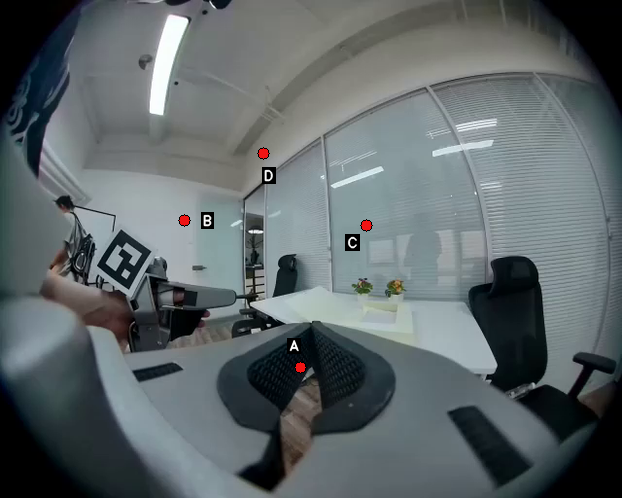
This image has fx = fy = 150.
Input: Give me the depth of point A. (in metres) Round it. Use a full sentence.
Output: The camera's distance to point A comes out to 0.1 meters.
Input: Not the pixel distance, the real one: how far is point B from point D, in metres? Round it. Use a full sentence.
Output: distance from point B to point D is roughly 1.7 meters
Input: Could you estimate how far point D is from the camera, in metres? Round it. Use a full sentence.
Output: Point D has a depth from the camera of 2.2 meters.
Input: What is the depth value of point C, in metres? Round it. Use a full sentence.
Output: Looking through the camera, point C is about 1.0 meters away.
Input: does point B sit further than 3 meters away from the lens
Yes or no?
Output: no
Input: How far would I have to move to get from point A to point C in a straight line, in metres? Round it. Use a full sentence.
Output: The direct distance between point A and point C works out to 1.1 meters.
